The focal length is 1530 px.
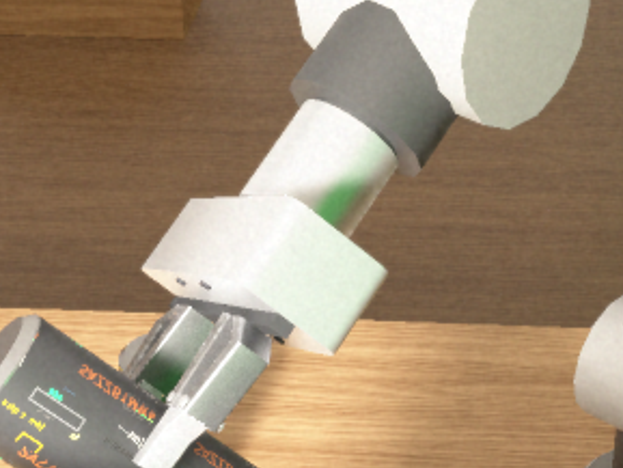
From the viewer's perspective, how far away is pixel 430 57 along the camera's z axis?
621mm

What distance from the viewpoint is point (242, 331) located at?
0.58m

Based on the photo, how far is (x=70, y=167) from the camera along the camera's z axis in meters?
2.92

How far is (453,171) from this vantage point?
287.1 cm

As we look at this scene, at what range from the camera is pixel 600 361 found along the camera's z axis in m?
0.95
